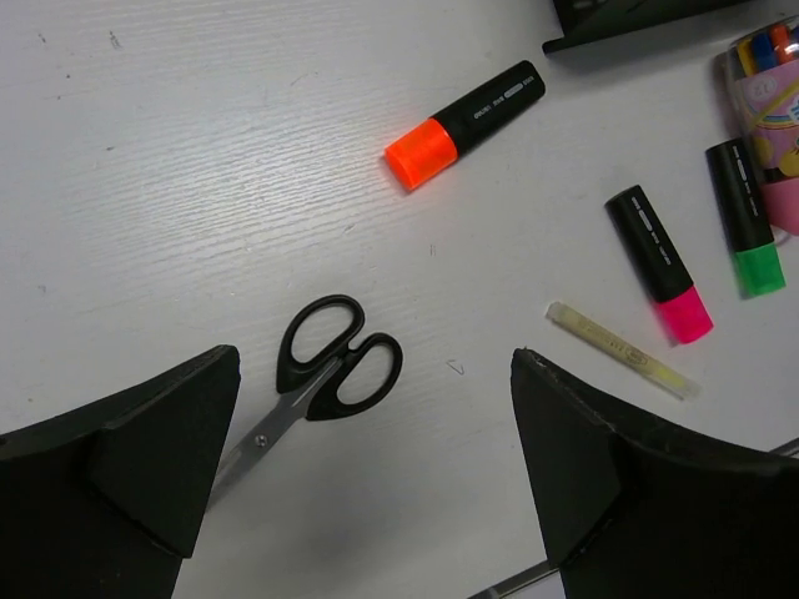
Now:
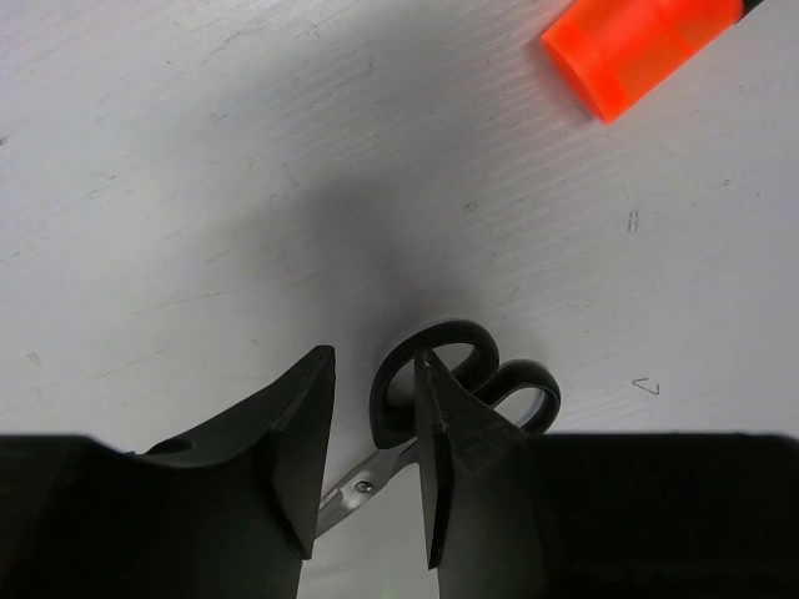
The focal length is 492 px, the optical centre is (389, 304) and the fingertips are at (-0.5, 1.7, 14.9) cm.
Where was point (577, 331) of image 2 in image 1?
[410, 316]
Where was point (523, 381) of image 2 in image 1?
[381, 341]
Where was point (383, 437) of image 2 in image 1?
[287, 383]
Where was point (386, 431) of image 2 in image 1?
[287, 374]
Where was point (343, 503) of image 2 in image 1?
[243, 460]
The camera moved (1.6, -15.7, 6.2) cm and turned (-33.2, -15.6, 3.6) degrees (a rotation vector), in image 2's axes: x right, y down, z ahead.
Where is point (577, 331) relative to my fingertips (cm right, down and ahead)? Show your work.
Same point in image 1: (410, 316)
Lens distortion: small
Without the rotation = (410, 316) rotated by (33.2, 15.6, -3.6) degrees = (561, -19)
Shift in y = -19 - 331 = -350 px
Pixels from centre = -19 - 304 = -323 px
Depth = (focal length × move down - pixels from centre × move ahead) / shift = (492 × (-15.7) - (-323) × 6.2) / (-350) = (-7724.4 - (-2002.6)) / (-350) = -5721.8 / (-350) = 16.3 cm
Right of the camera = (x - centre x) × depth / focal length = (577 - 389) × 16.3 / 492 = 6.2 cm
Down from the camera = (y - centre y) × depth / focal length = (331 - 304) × 16.3 / 492 = 0.9 cm
Offset = (right, down, depth) - fingertips = (6.2, 0.9, 16.3) - (-0.5, 1.7, 14.9) = (6.7, -0.8, 1.4) cm
Between the fingers? no
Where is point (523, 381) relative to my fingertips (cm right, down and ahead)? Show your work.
Same point in image 1: (381, 341)
Lens distortion: small
Without the rotation = (381, 341) rotated by (33.2, 15.6, -3.6) degrees = (523, 22)
Shift in y = 22 - 381 = -359 px
Pixels from centre = 22 - 304 = -282 px
Depth = (focal length × move down - pixels from centre × move ahead) / shift = (492 × (-15.7) - (-282) × 6.2) / (-359) = (-7724.4 - (-1748.4)) / (-359) = -5976 / (-359) = 16.6 cm
Right of the camera = (x - centre x) × depth / focal length = (523 - 389) × 16.6 / 492 = 4.5 cm
Down from the camera = (y - centre y) × depth / focal length = (381 - 304) × 16.6 / 492 = 2.6 cm
Offset = (right, down, depth) - fingertips = (4.5, 2.6, 16.6) - (-0.5, 1.7, 14.9) = (5.0, 0.9, 1.7) cm
Between the fingers? no
